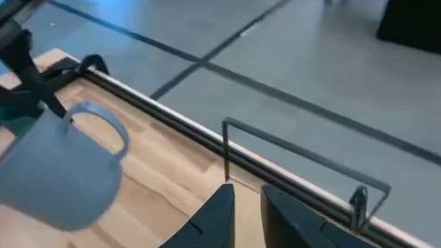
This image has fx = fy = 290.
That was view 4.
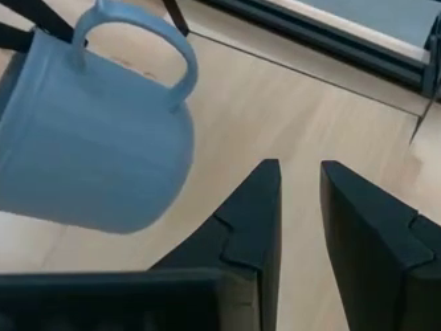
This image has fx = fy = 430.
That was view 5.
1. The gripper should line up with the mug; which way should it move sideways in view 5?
left
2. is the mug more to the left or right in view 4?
left
